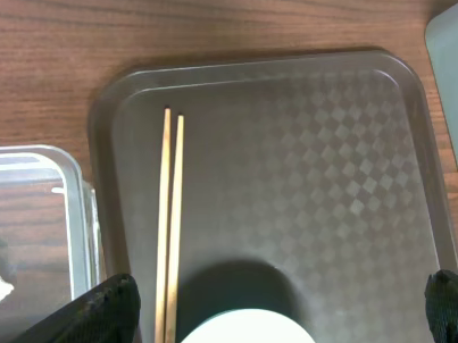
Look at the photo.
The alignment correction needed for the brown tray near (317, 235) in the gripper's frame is 1.2 inches to the right and 5.2 inches down.
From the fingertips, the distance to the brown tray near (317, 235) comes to 9.3 inches.
